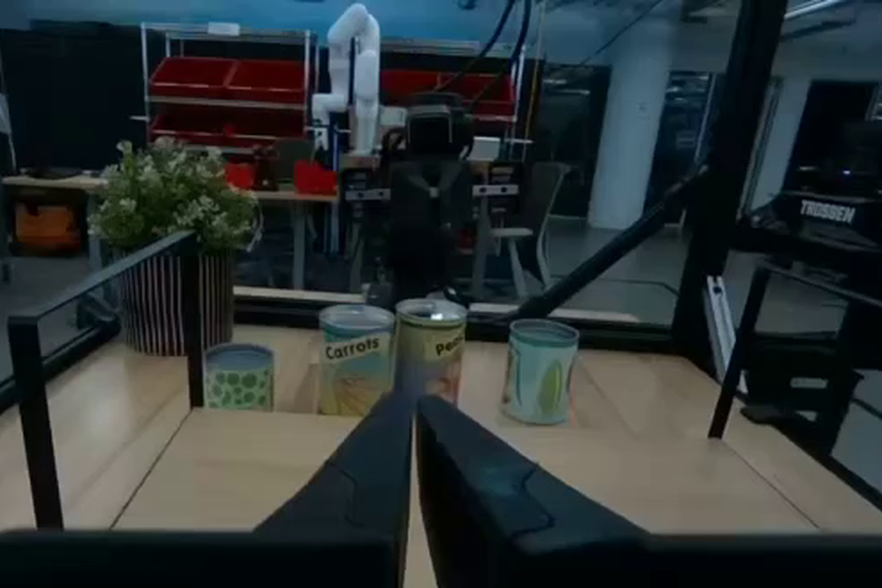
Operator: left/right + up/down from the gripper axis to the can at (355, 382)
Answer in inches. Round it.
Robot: Move 1 in to the left and 7 in down.
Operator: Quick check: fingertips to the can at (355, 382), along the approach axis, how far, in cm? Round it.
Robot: I'd say 37 cm.
